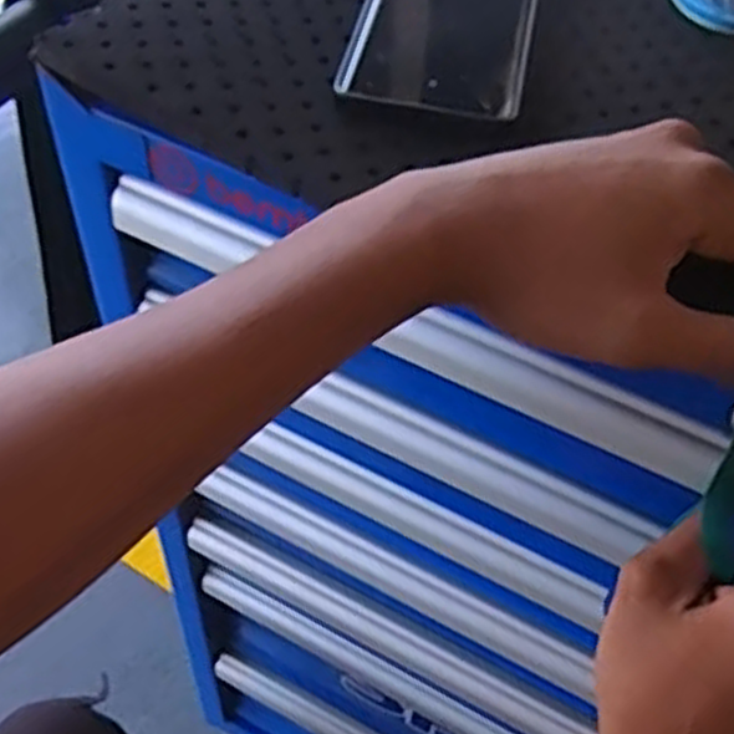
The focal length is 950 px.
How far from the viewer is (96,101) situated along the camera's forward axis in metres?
0.423

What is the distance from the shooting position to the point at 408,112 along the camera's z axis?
40.5 cm

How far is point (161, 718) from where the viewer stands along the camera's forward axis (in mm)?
1218

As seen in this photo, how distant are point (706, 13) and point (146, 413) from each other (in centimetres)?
35.7

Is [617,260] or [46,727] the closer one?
[617,260]

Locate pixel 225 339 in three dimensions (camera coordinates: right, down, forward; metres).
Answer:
(-0.044, -0.009, 0.295)

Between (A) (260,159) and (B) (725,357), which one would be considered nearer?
(B) (725,357)

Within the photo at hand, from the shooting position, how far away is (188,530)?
0.708m

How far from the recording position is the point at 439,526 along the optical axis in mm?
549

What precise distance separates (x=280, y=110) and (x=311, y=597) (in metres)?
0.435

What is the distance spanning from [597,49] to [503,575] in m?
0.287

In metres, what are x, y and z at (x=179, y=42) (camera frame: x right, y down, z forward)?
(-0.085, -0.148, 0.434)

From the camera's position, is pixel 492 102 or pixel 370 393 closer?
pixel 492 102

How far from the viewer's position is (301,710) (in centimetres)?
89.0

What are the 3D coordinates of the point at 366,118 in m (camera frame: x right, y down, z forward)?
(0.000, -0.107, 0.408)

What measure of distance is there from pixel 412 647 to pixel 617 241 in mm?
497

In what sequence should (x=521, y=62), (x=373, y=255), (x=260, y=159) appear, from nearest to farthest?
(x=373, y=255) < (x=260, y=159) < (x=521, y=62)

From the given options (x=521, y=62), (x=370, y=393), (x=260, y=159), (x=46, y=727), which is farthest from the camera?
(x=46, y=727)

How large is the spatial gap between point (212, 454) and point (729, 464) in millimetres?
169

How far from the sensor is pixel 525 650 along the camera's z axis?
619mm

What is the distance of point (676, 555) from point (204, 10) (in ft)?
1.066

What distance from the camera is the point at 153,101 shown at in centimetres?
41.0

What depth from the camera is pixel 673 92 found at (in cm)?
44.1
